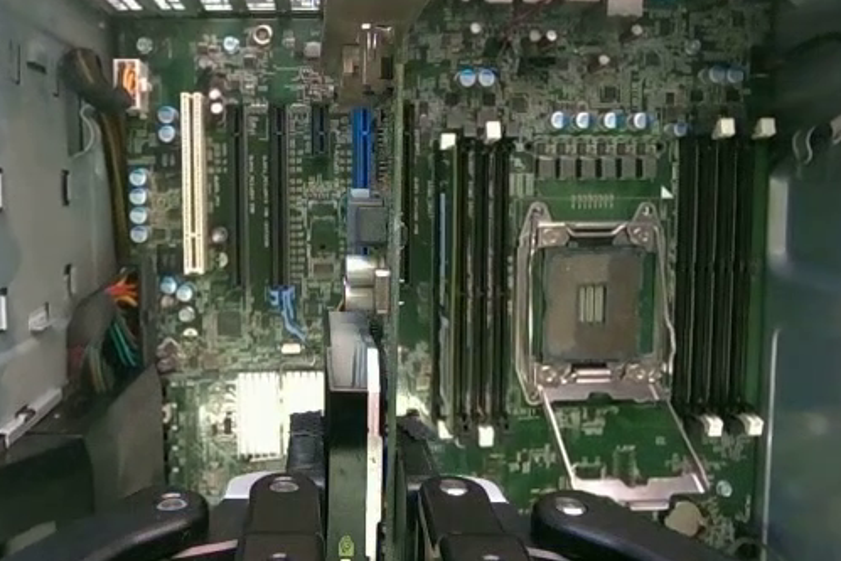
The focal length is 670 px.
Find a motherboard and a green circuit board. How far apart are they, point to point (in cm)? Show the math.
Motherboard: pixel (565, 152), depth ≈ 33.0 cm
Green circuit board: pixel (250, 325), depth ≈ 33.2 cm
Offset in the image plane ≈ 17.9 cm
Depth offset = 33.2 - 33.0 = 0.2 cm
Total distance = √(offset in the image plane² + depth offset²) = √(17.9² + 0.2²) = 17.9 cm
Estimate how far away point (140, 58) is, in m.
0.322
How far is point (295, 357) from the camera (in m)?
0.332
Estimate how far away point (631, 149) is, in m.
0.331
